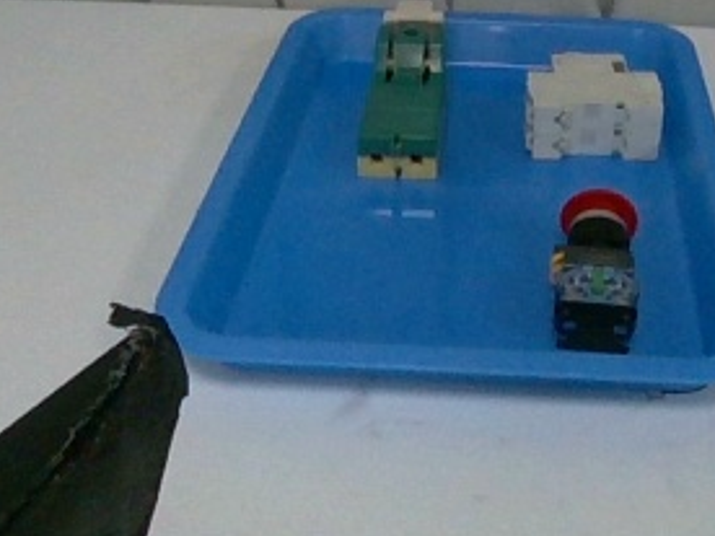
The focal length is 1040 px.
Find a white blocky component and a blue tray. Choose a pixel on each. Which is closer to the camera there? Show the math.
White blocky component: at (589, 104), depth ≈ 58.0 cm
Blue tray: at (314, 268), depth ≈ 51.1 cm
Compare the depths: 51.1 < 58.0
Answer: blue tray
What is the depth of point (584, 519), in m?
0.390
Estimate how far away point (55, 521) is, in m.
0.077
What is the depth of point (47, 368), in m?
0.448
